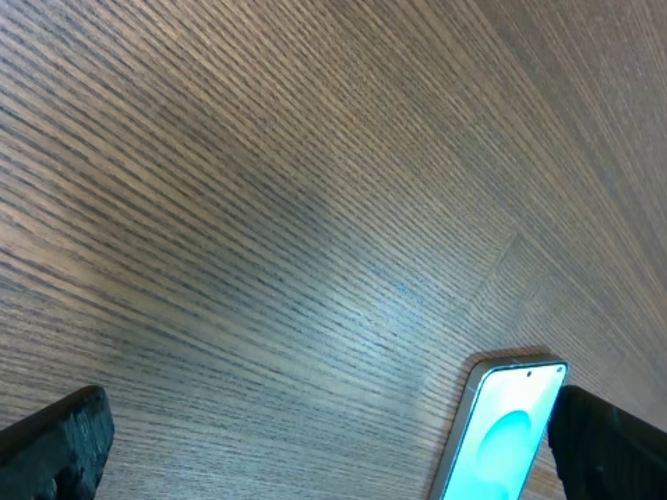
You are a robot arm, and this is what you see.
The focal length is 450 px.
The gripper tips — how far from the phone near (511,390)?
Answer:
Distance is 6.0 inches.
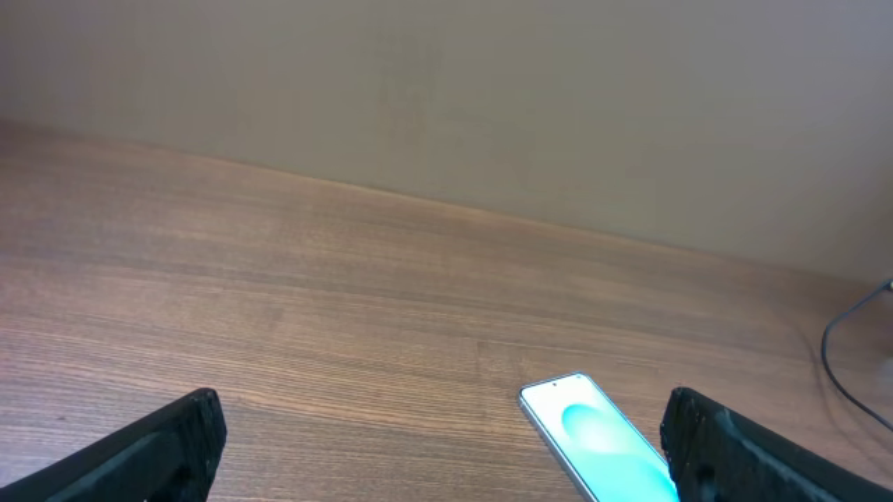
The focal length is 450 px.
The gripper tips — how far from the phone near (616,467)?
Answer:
Distance is 10.0 inches.
